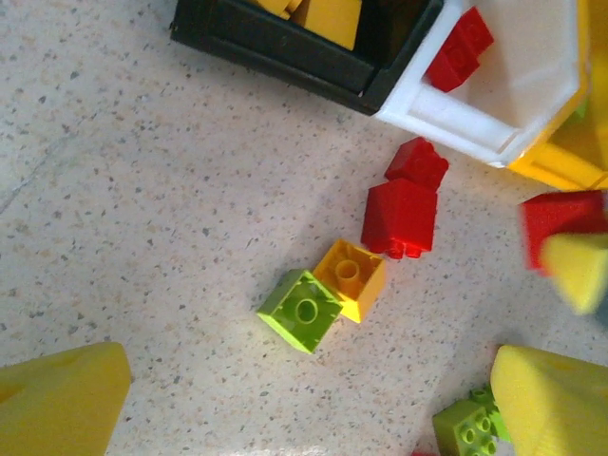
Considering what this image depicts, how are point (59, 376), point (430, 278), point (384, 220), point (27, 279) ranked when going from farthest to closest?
point (430, 278), point (384, 220), point (27, 279), point (59, 376)

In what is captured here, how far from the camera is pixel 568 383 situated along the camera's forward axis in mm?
69

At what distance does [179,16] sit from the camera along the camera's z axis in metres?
0.17

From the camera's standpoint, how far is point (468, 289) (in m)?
0.28

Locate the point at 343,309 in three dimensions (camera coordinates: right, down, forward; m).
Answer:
(0.023, 0.047, 0.214)

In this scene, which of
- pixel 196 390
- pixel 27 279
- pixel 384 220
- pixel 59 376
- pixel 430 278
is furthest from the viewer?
pixel 430 278

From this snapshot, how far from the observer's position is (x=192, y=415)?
7.13 inches

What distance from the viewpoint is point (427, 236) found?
22.5cm

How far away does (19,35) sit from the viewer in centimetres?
16.7

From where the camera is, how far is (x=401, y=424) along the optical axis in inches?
9.36

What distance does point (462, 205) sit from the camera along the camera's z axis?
0.947 ft

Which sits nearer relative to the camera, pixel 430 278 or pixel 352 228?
pixel 352 228

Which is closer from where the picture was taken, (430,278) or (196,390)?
(196,390)

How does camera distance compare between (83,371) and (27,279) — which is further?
(27,279)

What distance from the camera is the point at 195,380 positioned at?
18.4cm

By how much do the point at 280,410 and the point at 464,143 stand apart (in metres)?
0.20

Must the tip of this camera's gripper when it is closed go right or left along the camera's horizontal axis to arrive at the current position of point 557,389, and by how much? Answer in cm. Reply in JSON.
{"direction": "right", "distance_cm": 4.7}

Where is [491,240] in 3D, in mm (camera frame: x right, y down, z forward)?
(153, 11, 301)

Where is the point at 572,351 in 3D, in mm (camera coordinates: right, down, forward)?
(245, 114, 334)

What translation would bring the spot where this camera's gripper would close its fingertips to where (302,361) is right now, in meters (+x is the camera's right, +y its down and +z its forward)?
(-0.002, 0.042, 0.118)

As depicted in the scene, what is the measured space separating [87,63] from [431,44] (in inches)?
6.92

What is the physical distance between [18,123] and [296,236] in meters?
0.14

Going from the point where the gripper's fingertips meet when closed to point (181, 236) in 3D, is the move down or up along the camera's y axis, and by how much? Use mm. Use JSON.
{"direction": "up", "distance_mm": 30}

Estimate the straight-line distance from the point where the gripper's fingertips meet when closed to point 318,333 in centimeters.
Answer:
10.3

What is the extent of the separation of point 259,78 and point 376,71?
6.9cm

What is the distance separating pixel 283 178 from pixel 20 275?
136mm

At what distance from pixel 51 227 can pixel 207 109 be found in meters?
0.10
